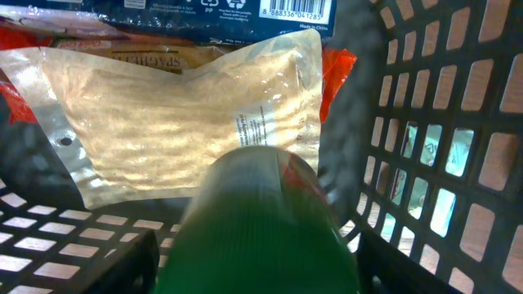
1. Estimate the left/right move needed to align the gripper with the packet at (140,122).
left: 9.0 centimetres
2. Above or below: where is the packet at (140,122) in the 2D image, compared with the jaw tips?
above
